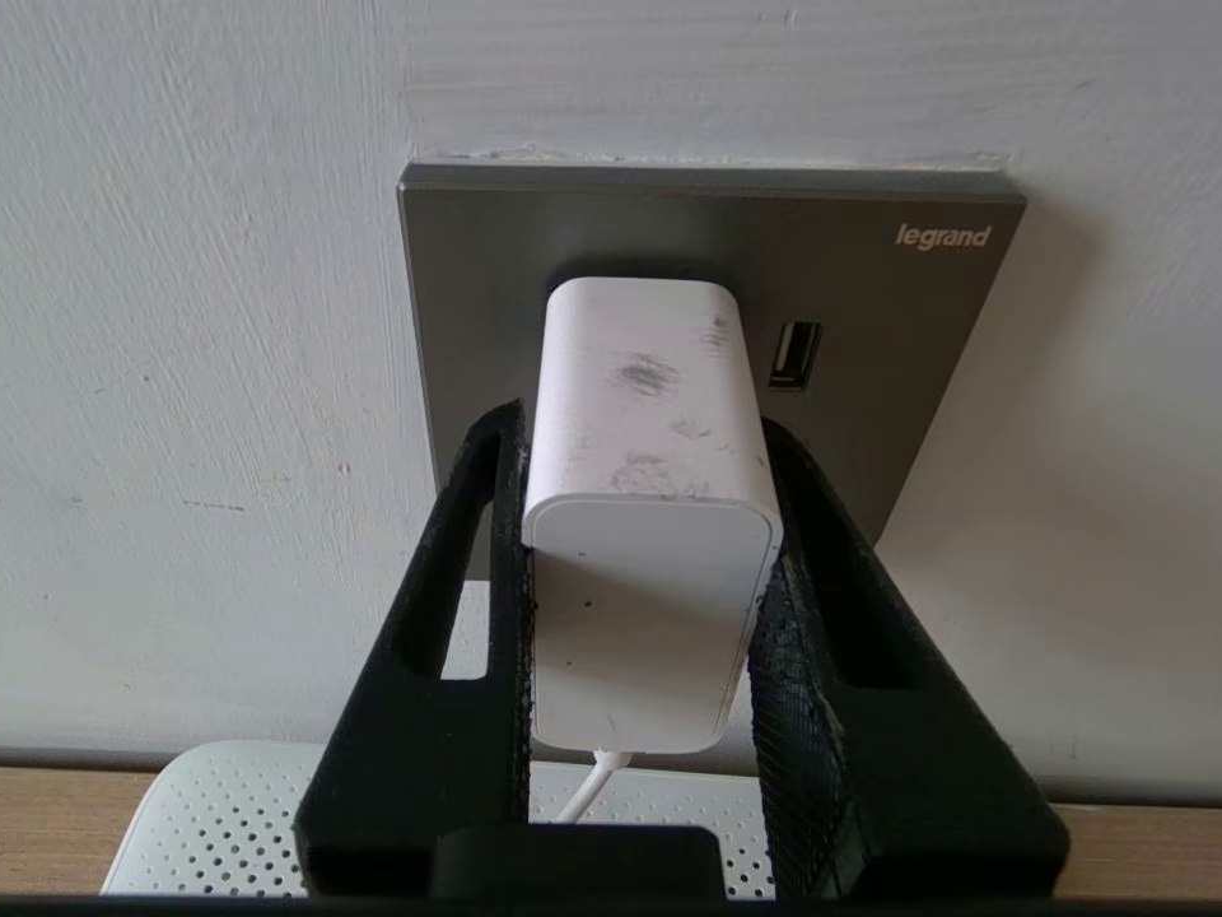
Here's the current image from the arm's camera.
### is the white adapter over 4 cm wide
No.

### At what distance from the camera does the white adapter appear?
~10.2 cm.

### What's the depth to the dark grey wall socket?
~12.5 cm.

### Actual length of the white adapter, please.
~7.0 cm.

